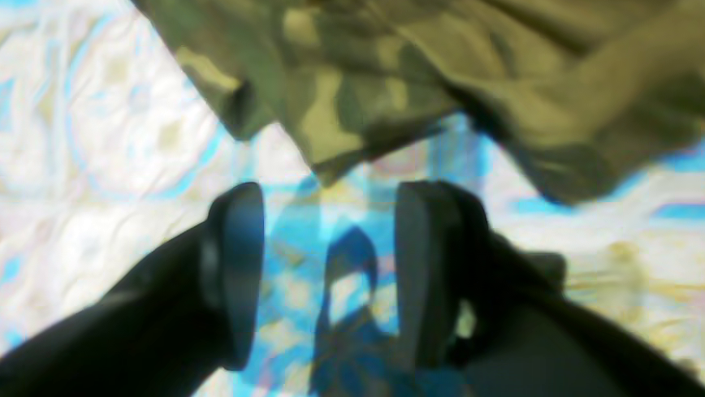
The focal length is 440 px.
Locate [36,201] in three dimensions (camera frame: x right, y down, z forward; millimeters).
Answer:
(-149, 2, 205)

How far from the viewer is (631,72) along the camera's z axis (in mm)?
137

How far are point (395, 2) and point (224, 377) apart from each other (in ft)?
0.509

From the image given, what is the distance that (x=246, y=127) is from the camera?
0.176 metres

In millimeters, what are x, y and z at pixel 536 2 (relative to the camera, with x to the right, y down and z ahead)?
(58, -62, 146)

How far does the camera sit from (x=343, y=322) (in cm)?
15.8

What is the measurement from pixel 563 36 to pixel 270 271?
128mm

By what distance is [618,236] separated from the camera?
0.137 meters

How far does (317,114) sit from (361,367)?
0.302ft

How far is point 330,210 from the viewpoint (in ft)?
0.537

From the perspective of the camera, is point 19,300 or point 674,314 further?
point 19,300

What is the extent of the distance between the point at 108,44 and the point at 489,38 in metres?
0.161

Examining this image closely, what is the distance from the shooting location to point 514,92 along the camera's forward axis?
14.6cm

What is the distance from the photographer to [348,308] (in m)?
0.158

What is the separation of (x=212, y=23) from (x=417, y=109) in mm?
90

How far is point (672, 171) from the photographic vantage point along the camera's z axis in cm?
13.5

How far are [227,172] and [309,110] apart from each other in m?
0.044

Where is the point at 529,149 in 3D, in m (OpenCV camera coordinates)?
(0.057, -0.015, 0.145)

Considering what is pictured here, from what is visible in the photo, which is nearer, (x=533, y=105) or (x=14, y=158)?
(x=533, y=105)

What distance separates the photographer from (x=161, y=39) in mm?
192

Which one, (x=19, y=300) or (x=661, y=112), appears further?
(x=19, y=300)
